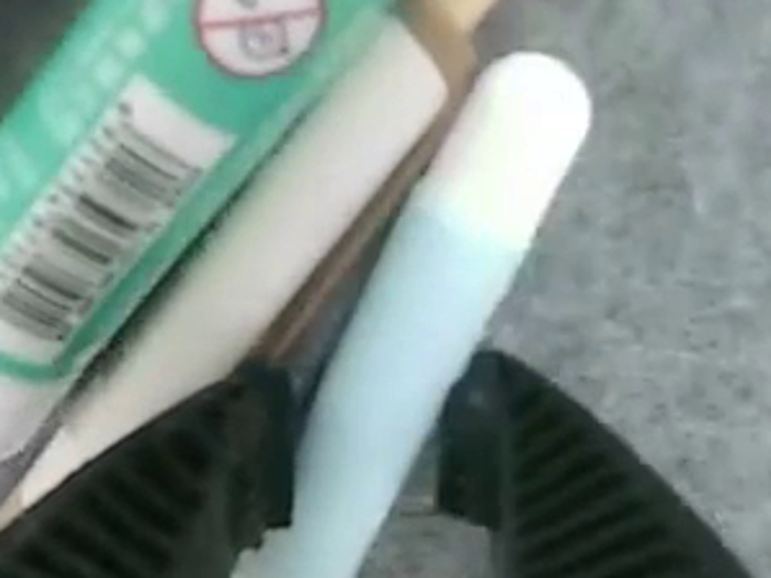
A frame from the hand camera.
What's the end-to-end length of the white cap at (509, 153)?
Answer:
Approximately 1.7 cm
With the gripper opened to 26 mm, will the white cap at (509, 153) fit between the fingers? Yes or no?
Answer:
Yes
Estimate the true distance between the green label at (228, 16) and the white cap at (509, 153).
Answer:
Approximately 3.1 cm
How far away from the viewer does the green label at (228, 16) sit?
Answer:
Approximately 8.8 cm
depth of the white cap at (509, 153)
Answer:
Approximately 10.5 cm
